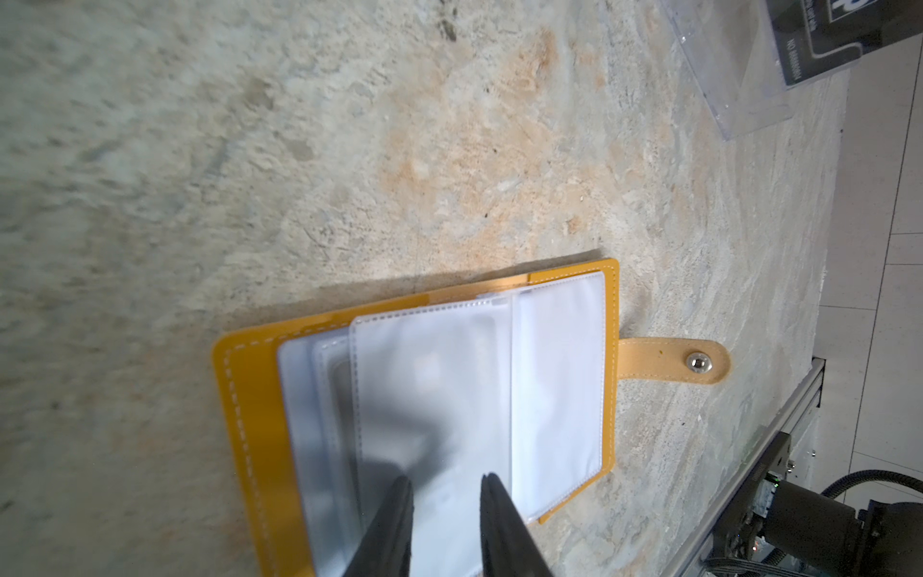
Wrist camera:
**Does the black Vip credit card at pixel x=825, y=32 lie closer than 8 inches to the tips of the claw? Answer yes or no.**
no

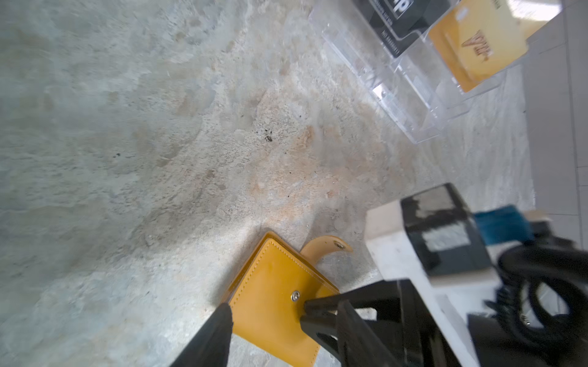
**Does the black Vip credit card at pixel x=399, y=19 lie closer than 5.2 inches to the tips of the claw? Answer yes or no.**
no

